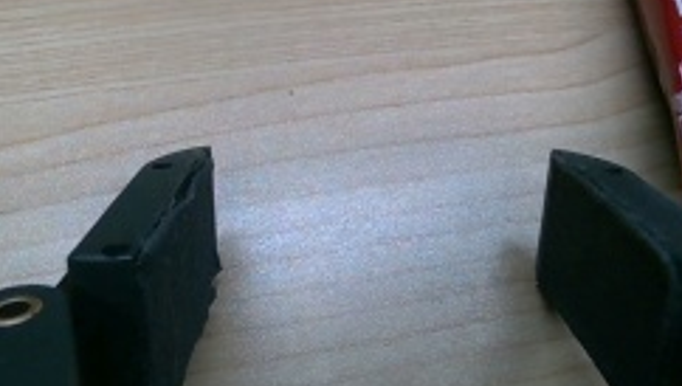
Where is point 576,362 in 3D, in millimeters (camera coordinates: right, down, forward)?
(39, 28, 105)

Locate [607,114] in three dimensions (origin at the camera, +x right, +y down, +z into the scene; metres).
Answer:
(0.055, -0.017, 0.128)

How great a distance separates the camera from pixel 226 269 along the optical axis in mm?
109

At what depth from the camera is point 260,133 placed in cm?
12.1

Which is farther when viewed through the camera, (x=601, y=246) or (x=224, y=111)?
(x=224, y=111)

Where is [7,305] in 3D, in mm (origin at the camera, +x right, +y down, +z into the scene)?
(-36, 12, 65)

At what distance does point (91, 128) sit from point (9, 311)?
0.063 m

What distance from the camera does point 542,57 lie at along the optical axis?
134 mm

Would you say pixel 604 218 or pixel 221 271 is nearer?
pixel 604 218

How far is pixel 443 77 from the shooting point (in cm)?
13.0

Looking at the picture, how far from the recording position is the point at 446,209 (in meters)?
0.116

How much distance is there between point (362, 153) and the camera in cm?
12.0

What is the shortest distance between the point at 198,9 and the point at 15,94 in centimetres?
4.3

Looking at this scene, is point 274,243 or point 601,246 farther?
point 274,243

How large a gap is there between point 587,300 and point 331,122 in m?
0.061

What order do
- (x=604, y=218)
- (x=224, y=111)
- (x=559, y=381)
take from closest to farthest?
(x=604, y=218)
(x=559, y=381)
(x=224, y=111)

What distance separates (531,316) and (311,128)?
54 millimetres

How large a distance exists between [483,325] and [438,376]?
0.039 ft

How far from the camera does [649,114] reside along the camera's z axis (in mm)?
128

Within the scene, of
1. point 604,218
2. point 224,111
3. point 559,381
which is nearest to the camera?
point 604,218

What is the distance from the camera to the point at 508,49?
134mm

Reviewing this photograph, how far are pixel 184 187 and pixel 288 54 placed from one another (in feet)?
0.189

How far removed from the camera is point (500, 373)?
103 millimetres
